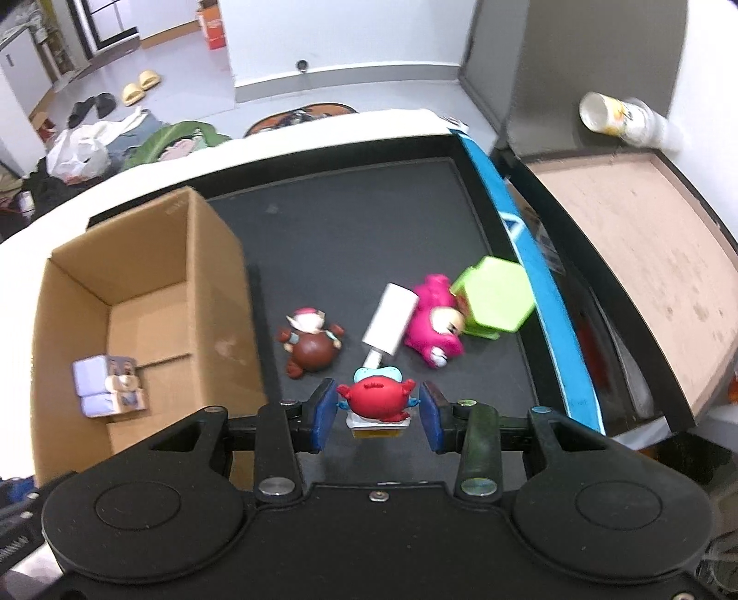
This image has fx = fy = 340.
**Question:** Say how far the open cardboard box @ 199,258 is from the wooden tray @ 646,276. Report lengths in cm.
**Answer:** I'd say 45.4 cm.

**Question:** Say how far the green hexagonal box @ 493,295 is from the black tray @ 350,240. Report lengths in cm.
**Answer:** I'd say 13.6 cm.

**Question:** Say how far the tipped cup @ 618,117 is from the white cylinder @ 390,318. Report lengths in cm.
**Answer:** I'd say 47.5 cm.

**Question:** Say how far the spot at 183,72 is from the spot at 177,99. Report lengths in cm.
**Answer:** I'd say 30.0 cm.

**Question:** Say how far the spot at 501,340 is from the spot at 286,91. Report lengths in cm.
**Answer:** I'd say 130.0 cm.

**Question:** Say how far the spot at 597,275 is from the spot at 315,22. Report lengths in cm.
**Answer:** I'd say 123.7 cm.

